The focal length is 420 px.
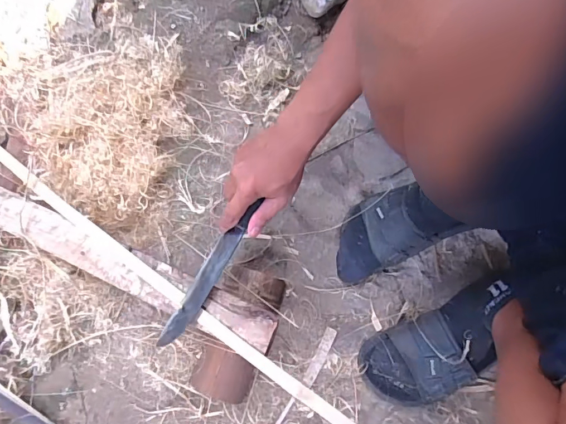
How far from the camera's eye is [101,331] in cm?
60.7

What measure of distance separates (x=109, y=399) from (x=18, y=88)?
0.507 metres

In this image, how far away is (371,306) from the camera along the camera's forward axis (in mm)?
626

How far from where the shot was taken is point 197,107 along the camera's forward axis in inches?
27.42

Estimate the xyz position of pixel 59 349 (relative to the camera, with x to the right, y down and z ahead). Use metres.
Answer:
(-0.328, 0.202, 0.608)

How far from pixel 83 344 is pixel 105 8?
591mm

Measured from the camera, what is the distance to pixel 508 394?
32.4 centimetres

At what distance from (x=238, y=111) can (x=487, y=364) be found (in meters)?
0.535

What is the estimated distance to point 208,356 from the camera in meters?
0.561

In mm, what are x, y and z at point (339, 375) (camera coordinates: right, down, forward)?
(82, 238, 604)

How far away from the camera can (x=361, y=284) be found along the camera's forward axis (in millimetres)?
634

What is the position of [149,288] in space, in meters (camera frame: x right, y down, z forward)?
(-0.179, 0.102, 0.556)

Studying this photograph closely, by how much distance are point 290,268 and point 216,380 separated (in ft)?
0.622

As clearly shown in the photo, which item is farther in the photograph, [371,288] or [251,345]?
[371,288]

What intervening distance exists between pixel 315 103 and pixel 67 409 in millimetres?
545

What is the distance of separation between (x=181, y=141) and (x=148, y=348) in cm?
31.4

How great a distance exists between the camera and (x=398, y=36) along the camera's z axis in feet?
0.681

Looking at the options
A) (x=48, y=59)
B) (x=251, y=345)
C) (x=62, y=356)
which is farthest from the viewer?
(x=48, y=59)

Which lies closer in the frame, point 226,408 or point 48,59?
point 226,408

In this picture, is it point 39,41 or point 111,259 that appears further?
point 39,41

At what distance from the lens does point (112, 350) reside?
1.996 feet

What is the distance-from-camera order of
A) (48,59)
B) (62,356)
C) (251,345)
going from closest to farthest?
(251,345) → (62,356) → (48,59)

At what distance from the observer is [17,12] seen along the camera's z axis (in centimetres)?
75.3
